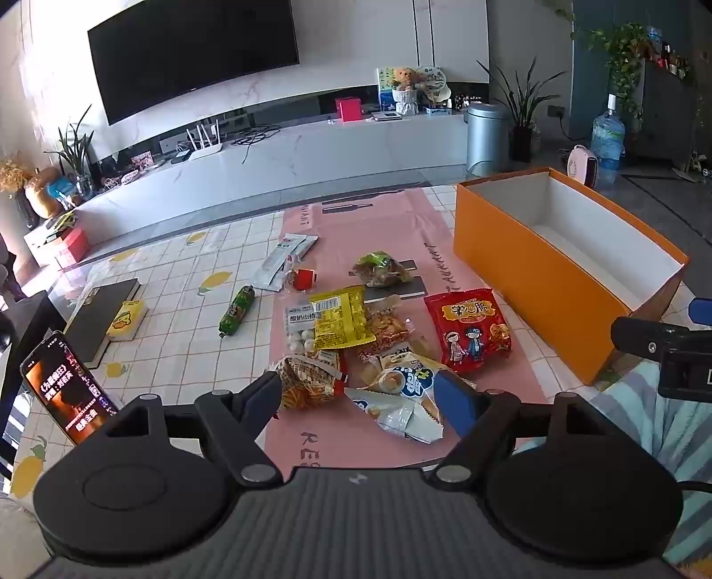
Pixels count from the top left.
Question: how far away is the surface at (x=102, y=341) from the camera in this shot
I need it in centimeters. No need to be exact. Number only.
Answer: 41

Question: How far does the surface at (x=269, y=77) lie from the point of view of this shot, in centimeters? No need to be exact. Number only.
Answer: 153

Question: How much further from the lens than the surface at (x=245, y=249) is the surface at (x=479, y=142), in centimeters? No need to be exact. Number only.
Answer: 101

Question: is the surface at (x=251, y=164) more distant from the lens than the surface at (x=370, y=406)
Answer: yep

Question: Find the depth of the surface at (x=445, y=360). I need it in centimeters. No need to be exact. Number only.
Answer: 34

